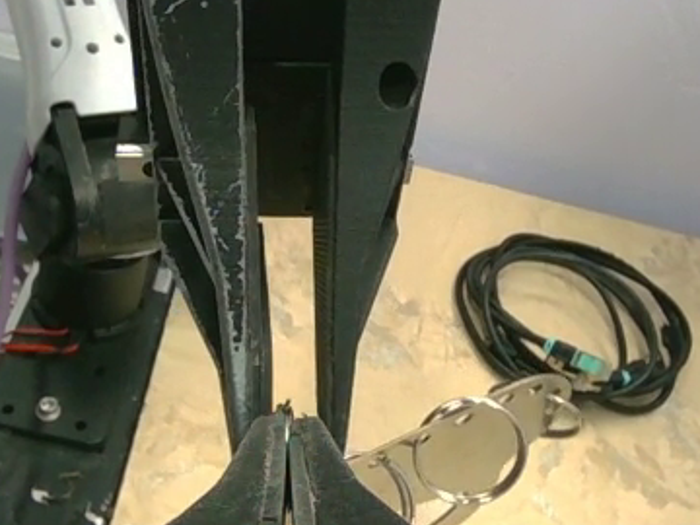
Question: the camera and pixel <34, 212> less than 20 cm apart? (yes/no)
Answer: no

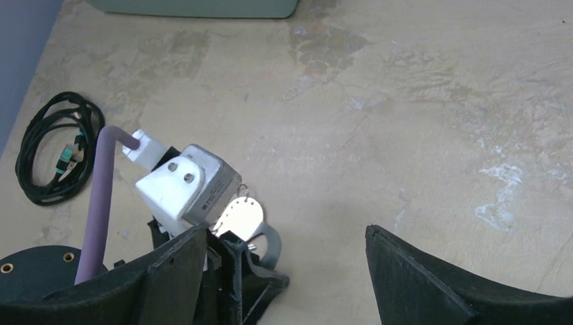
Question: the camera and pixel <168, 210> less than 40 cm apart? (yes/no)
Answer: yes

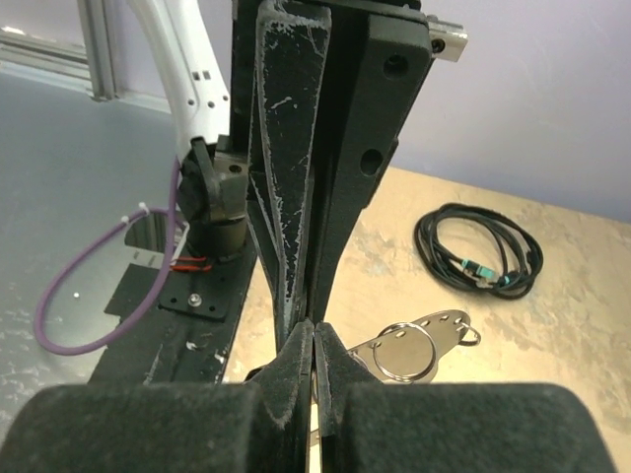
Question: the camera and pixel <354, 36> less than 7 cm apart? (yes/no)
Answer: no

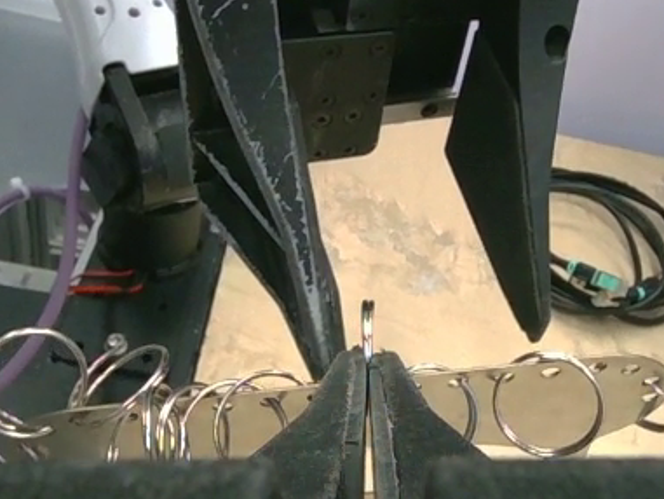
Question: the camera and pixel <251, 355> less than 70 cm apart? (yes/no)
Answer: yes

